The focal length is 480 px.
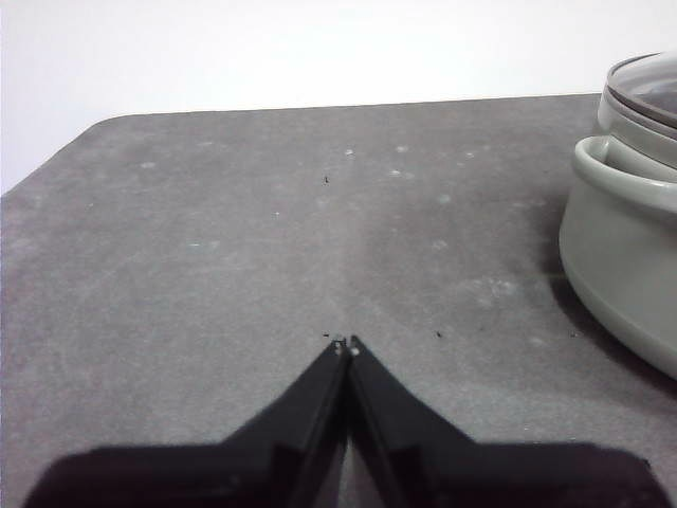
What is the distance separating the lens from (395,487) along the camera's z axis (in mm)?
70

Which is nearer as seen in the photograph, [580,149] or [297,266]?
[580,149]

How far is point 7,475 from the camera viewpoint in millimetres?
236

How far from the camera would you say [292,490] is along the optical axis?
66 mm

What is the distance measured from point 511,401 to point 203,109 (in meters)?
0.650

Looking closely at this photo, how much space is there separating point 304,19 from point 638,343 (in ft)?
2.023

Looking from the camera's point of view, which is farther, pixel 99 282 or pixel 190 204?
pixel 190 204

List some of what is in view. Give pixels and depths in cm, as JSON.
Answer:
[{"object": "steamer", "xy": [624, 255], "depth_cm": 24.8}]

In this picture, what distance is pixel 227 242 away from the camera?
0.413 m

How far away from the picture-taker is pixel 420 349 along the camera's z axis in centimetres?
29.6

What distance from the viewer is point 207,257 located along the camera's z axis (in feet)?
1.292

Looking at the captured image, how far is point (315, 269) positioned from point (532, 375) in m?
0.173

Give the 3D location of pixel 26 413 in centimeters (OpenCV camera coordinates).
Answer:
(-17.8, 8.8, 26.8)

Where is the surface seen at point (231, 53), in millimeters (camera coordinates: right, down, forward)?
(-169, -295, 706)

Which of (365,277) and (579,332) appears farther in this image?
(365,277)

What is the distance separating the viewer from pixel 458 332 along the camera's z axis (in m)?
0.308

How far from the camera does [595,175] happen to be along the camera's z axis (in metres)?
0.221

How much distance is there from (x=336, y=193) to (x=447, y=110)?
0.307 metres
